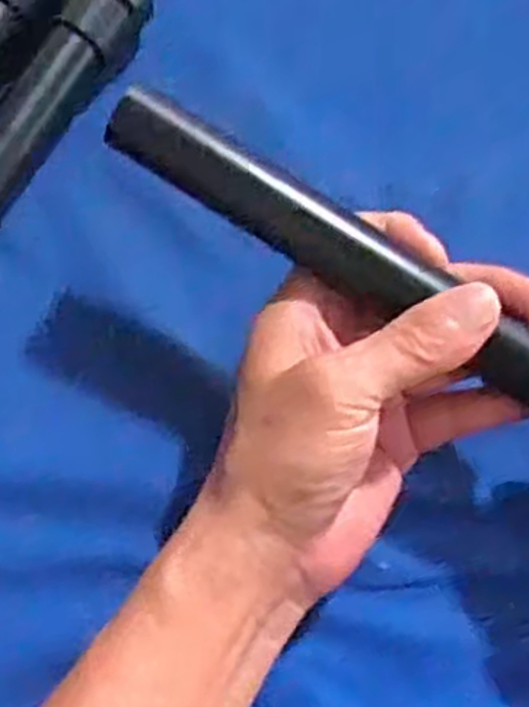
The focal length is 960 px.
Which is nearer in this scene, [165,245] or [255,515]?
[255,515]

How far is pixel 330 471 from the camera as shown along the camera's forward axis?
311 millimetres

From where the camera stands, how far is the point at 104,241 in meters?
0.408

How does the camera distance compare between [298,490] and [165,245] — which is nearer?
[298,490]

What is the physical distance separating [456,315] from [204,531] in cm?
10.8

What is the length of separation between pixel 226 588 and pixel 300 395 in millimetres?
70

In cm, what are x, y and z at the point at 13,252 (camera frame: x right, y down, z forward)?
(-10.5, -4.2, 40.2)

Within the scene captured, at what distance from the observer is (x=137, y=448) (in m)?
0.384

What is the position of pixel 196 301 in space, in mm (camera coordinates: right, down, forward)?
(-29, -22, 404)

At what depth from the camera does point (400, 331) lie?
313 mm

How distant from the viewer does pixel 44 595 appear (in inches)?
14.03

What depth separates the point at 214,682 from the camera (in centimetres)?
31.7

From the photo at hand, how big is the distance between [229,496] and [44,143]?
0.588ft

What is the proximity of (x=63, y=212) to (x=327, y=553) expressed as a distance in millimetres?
184

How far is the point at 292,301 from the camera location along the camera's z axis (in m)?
0.339

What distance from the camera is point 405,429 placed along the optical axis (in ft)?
1.188

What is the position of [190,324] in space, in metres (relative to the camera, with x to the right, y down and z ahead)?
(-0.031, -0.012, 0.402)

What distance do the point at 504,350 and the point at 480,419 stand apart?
0.026 m

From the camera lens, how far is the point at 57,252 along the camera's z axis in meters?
0.405

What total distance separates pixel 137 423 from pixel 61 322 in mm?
54

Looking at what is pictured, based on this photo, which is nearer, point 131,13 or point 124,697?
point 124,697
